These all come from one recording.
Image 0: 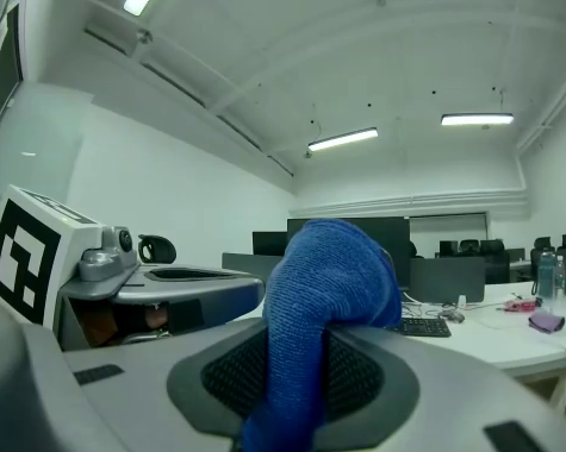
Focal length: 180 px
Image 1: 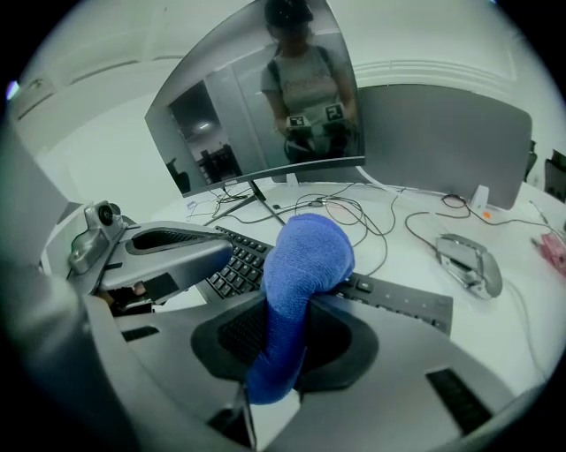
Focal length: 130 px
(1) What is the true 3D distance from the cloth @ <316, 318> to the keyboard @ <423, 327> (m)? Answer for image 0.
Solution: 0.69 m
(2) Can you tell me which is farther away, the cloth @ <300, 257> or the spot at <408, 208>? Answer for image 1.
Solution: the spot at <408, 208>
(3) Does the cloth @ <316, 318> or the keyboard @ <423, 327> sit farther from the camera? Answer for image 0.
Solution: the keyboard
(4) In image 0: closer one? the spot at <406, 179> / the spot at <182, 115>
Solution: the spot at <182, 115>
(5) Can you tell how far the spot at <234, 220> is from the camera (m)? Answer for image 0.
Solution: 3.11 m
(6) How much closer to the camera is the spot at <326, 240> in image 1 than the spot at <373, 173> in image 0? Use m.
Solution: 3.46 m
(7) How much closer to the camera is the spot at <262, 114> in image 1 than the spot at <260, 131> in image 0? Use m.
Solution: 3.35 m
